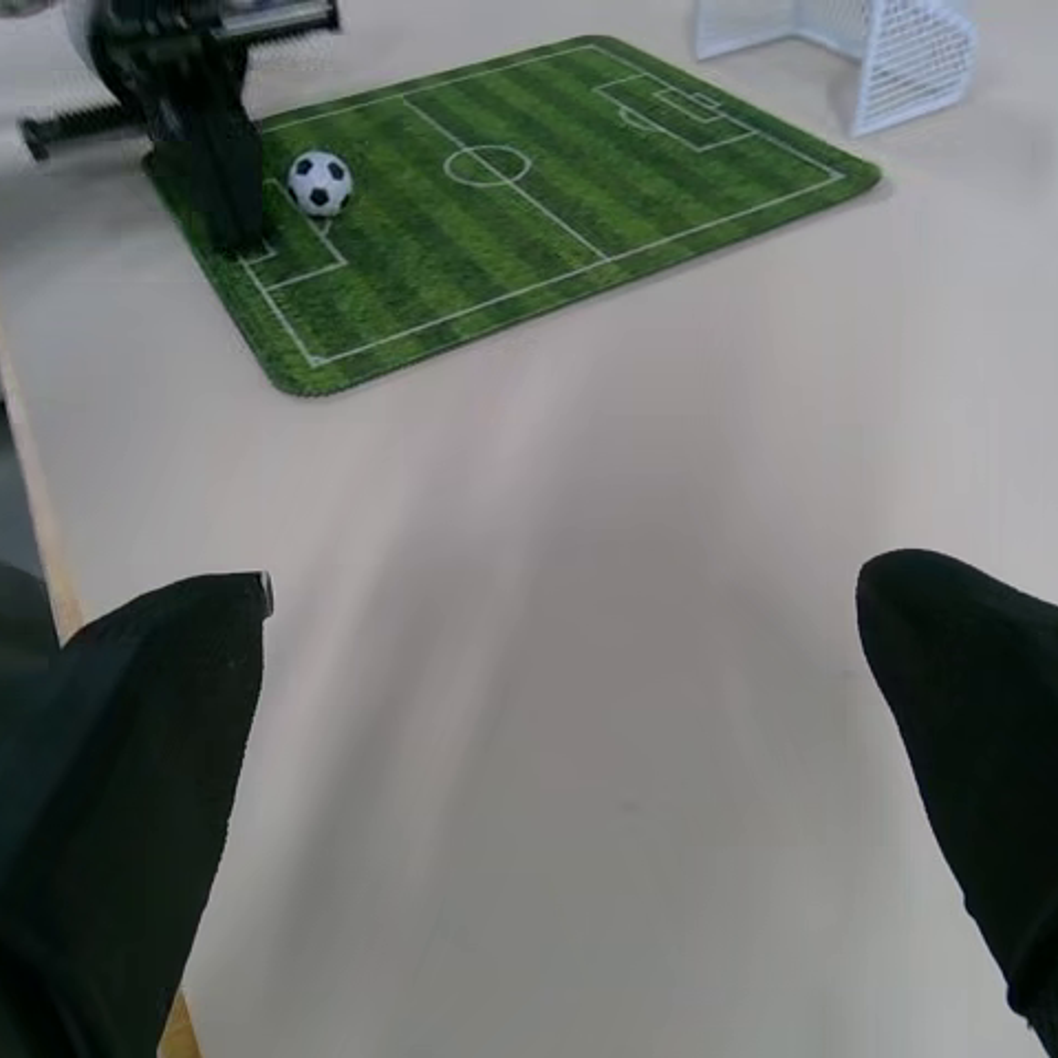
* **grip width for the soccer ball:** 2.4 cm
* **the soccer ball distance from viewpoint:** 31.2 cm
